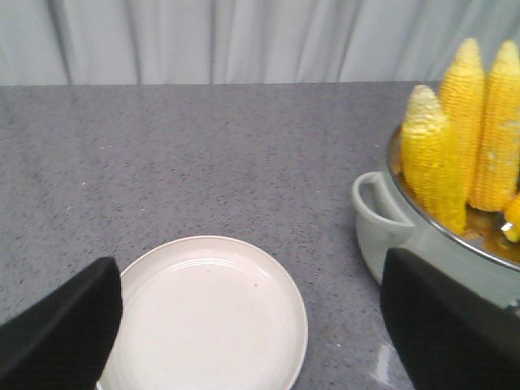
how far forward along the gripper's axis is the pot seen at (477, 259) relative to the finger tips
Report lengths in centimetres. Format: JSON
Answer:
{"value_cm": 16.5}
Could you tell me how far to the left or right the pot seen at (477, 259) is from the fingers in centimetres? Format: JSON Positive means right.
Answer:
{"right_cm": 17.7}
Robot self-check: advance 50 centimetres in gripper direction; still short of the cream plate seen at (215, 317)? Format: JSON
Answer:
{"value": false}
Vertically, in the tool's frame, how far is it from the tool tip's line to the cob seen at (461, 91) in centimetres? Format: JSON Count up as positive.
Answer:
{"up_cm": 0.4}
how far forward along the gripper's axis is the cob seen at (461, 91) relative to the finger tips
Report lengths in centimetres. Format: JSON
Answer:
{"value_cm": 30.2}
The corn seen at (432, 171) sideways from the fingers: how far in centimetres? Format: JSON Positive means right.
Answer:
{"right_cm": 15.9}
